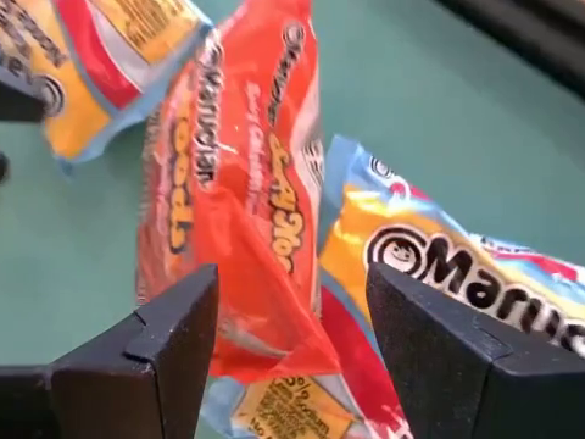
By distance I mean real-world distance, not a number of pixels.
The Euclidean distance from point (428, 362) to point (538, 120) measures 115 mm.
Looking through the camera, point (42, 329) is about 237 mm away.
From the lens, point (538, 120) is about 149 mm away.
